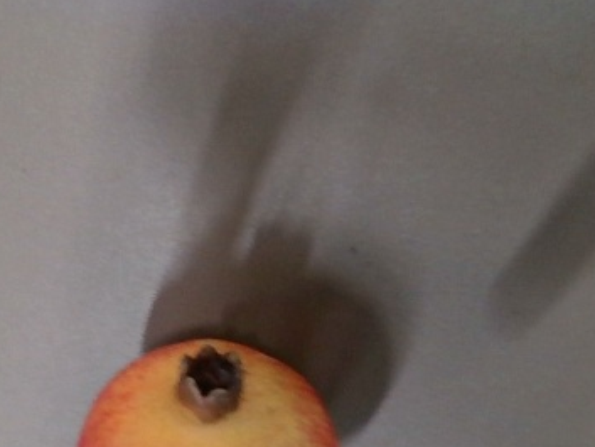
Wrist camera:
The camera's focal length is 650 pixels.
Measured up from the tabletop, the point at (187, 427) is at 0.049 meters.
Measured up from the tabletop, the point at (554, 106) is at 0.000 meters.
